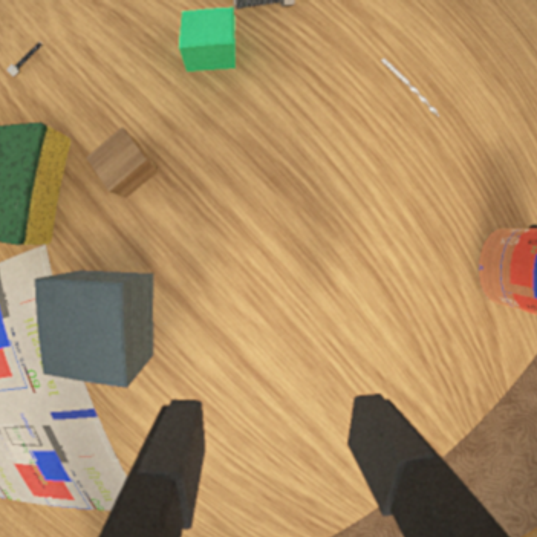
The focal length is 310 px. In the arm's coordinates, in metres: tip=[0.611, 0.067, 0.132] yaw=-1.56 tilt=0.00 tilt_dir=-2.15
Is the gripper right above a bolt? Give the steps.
Bolt: at (16, 69)
Where the gripper would land: (263, 343)
Offset right in the image ≈ -0.176 m
Offset up in the image ≈ 0.194 m
Image right, in the arm's axes = (cos(yaw), sin(yaw)) = (cos(-1.56), sin(-1.56)) = (0.011, -1.000)
Image up, in the arm's axes = (-sin(yaw), cos(yaw)) = (1.000, 0.011)
Move = offset right * image right + offset up * image up = -0.176 * (0.011, -1.000) + 0.194 * (1.000, 0.011) = (0.192, 0.178) m
New position = tip + move = (0.611, 0.067) + (0.192, 0.178) = (0.803, 0.245) m
Length of the move = sqrt(0.192^2 + 0.178^2) = 0.262 m
Lined up (within 0.02 m)? 0.262 >= 0.02, so no
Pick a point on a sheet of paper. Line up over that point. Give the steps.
Sheet of paper: at (0, 393)
Where the gripper would land: (263, 343)
Offset right in the image ≈ -0.202 m
Offset up in the image ≈ -0.049 m
Image right, in the arm's axes = (cos(yaw), sin(yaw)) = (cos(-1.56), sin(-1.56)) = (0.011, -1.000)
Image up, in the arm's axes = (-sin(yaw), cos(yaw)) = (1.000, 0.011)
Move = offset right * image right + offset up * image up = -0.202 * (0.011, -1.000) + (-0.049) * (1.000, 0.011) = (-0.051, 0.201) m
New position = tip + move = (0.611, 0.067) + (-0.051, 0.201) = (0.560, 0.268) m
Length of the move = sqrt((-0.051)^2 + 0.201^2) = 0.207 m
Lined up before the move (within 0.02 m)? 0.207 >= 0.02, so no
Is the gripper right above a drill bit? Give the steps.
Drill bit: at (407, 83)
Where the gripper would land: (263, 343)
Offset right in the image ≈ 0.094 m
Offset up in the image ≈ 0.165 m
Image right, in the arm's axes = (cos(yaw), sin(yaw)) = (cos(-1.56), sin(-1.56)) = (0.011, -1.000)
Image up, in the arm's axes = (-sin(yaw), cos(yaw)) = (1.000, 0.011)
Move = offset right * image right + offset up * image up = 0.094 * (0.011, -1.000) + 0.165 * (1.000, 0.011) = (0.166, -0.092) m
New position = tip + move = (0.611, 0.067) + (0.166, -0.092) = (0.777, -0.025) m
Length of the move = sqrt(0.166^2 + (-0.092)^2) = 0.190 m
Lined up (within 0.02 m)? 0.190 >= 0.02, so no
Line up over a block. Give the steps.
Block: at (95, 325)
Where the gripper would land: (263, 343)
Offset right in the image ≈ -0.075 m
Offset up in the image ≈ 0.022 m
Image right, in the arm's axes = (cos(yaw), sin(yaw)) = (cos(-1.56), sin(-1.56)) = (0.011, -1.000)
Image up, in the arm's axes = (-sin(yaw), cos(yaw)) = (1.000, 0.011)
Move = offset right * image right + offset up * image up = -0.075 * (0.011, -1.000) + 0.022 * (1.000, 0.011) = (0.021, 0.075) m
New position = tip + move = (0.611, 0.067) + (0.021, 0.075) = (0.632, 0.142) m
Length of the move = sqrt(0.021^2 + 0.075^2) = 0.078 m
Lined up before the move (within 0.02 m)? 0.078 >= 0.02, so no
